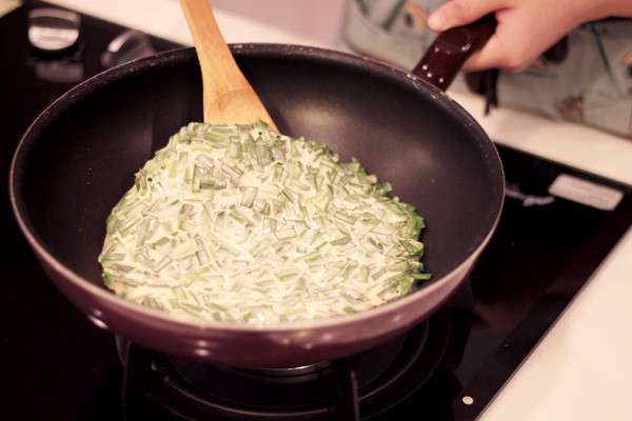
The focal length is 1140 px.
Tell me the actual length of the vegetable batter mixture @ (257,231). (in meters) Answer in JSON. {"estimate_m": 0.178}
Q: distance between the vegetable batter mixture @ (257,231) and the stove knob @ (126,48) in meters? Answer in JSON. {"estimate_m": 0.294}
